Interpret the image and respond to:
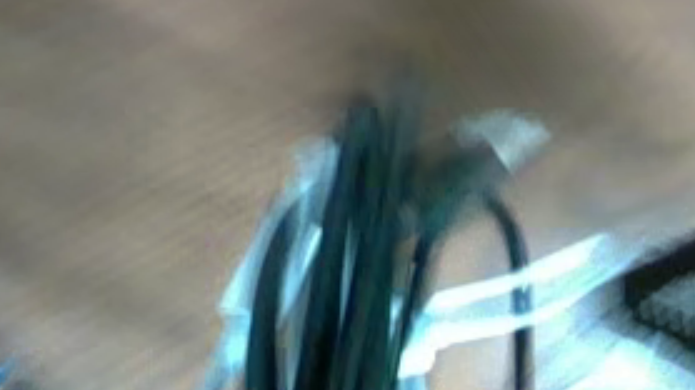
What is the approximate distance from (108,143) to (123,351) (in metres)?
0.074

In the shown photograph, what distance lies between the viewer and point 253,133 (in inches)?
12.82

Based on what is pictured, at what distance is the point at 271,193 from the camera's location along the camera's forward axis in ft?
1.067

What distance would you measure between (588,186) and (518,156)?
0.186ft

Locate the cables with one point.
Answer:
[346, 288]

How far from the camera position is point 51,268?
0.264m

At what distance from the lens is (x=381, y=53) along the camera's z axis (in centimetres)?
37.8

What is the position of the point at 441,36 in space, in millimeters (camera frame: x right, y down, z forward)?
(45, -77, 405)

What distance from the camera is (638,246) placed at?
18.73 inches

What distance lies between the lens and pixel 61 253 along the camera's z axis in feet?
0.876

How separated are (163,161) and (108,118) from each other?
2.5 cm

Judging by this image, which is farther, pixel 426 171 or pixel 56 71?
pixel 426 171

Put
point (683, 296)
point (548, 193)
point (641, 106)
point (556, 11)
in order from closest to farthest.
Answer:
point (683, 296) → point (548, 193) → point (556, 11) → point (641, 106)

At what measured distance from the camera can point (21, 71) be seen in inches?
10.66

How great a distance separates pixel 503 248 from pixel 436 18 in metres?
0.117

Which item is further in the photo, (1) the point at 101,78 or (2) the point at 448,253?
(2) the point at 448,253

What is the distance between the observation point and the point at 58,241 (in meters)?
0.267

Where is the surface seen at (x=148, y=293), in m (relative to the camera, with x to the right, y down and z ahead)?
(-0.071, 0.035, 0.284)
